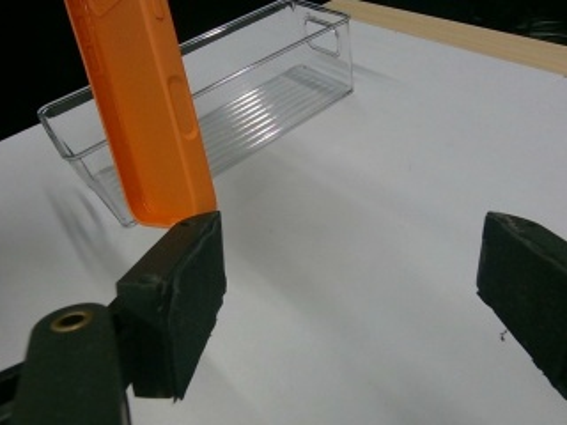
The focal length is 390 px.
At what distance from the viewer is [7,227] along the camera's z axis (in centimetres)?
34.7

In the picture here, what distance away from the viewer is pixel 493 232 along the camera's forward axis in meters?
0.085

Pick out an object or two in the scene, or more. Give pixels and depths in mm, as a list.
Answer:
- tray (254, 84): 431 mm
- case (142, 107): 191 mm

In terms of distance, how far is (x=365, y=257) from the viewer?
245 mm

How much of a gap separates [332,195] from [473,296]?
0.122 m

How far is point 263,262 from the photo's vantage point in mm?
261

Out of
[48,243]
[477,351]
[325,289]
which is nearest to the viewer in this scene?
[477,351]

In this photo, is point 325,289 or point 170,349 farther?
point 325,289

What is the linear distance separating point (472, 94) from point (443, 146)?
81mm

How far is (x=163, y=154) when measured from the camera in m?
0.189

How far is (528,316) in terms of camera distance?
0.074 metres

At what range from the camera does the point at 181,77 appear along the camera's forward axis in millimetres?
157

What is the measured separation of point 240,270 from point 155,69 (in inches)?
5.66

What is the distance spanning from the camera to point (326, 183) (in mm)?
300

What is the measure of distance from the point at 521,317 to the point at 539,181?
0.225 meters

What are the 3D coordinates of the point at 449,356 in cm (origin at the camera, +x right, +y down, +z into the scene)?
(8.6, 7.5, 19.2)

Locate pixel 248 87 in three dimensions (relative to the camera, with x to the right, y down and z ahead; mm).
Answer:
(-37, -138, 429)

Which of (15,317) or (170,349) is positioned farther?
(15,317)
